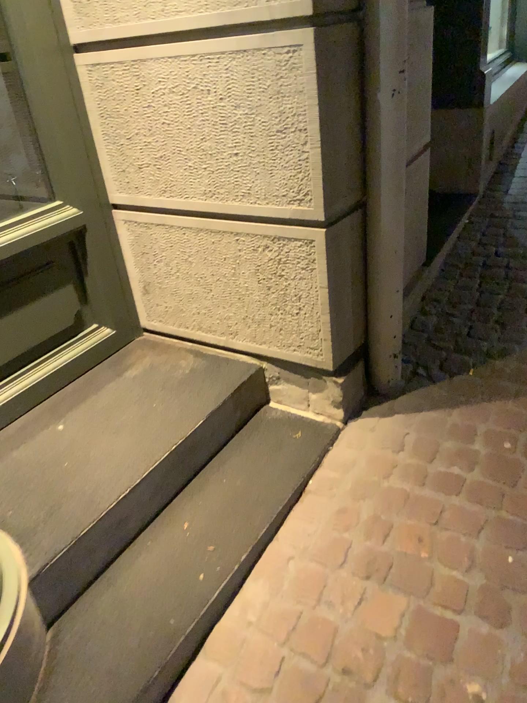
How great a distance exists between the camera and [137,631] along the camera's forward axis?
1297 millimetres

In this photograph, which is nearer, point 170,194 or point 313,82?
point 313,82

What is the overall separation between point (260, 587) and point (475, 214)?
2.35 meters

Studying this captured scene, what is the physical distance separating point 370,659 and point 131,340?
4.43 feet

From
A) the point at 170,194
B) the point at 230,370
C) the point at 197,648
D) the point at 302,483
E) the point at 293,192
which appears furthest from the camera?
the point at 230,370

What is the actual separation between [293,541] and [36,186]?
1.78m

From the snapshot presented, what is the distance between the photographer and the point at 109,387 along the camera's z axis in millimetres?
1918

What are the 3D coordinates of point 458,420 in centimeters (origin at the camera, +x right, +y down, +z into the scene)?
(61, 24, 181)

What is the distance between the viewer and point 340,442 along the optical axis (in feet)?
5.96

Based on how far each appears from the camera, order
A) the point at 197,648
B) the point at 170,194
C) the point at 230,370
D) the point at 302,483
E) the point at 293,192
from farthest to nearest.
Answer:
1. the point at 230,370
2. the point at 170,194
3. the point at 302,483
4. the point at 293,192
5. the point at 197,648

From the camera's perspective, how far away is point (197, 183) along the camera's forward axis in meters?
1.73

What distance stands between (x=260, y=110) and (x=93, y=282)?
856 mm

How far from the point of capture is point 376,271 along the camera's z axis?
5.71 ft

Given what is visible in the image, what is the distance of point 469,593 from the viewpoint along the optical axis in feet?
4.41

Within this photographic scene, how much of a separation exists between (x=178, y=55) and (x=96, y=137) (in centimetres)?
45

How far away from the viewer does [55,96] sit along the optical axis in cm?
171

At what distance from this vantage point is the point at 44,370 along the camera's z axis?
187 cm

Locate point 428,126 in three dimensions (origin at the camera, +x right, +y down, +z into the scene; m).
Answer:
(0.84, -1.10, 2.94)

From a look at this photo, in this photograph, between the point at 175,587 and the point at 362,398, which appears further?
the point at 362,398

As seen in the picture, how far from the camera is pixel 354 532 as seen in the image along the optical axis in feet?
5.01

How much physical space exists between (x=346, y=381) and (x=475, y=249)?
4.15 feet

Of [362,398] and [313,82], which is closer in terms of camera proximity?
[313,82]

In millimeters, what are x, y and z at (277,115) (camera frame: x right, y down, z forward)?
(38, -584, 1479)
